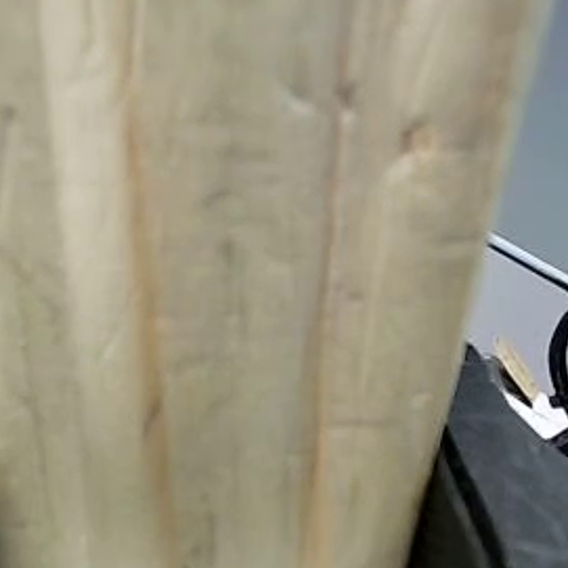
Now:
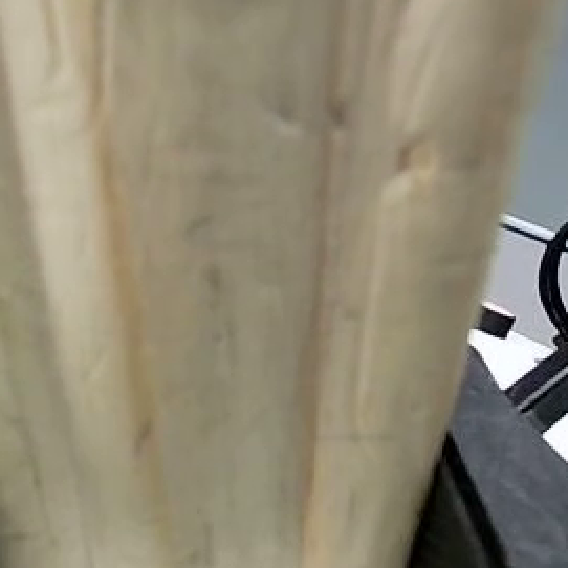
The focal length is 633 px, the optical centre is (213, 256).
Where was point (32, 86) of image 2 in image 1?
moved
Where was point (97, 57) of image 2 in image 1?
moved
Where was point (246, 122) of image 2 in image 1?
moved
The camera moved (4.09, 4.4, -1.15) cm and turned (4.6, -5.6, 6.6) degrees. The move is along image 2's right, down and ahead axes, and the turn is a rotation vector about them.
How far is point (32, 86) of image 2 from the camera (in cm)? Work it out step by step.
In image 1: it moved, so can't triangulate
Estimated depth ~ 4.4 cm
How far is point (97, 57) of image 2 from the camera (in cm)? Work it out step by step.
In image 1: it moved, so can't triangulate
Estimated depth ~ 4.3 cm
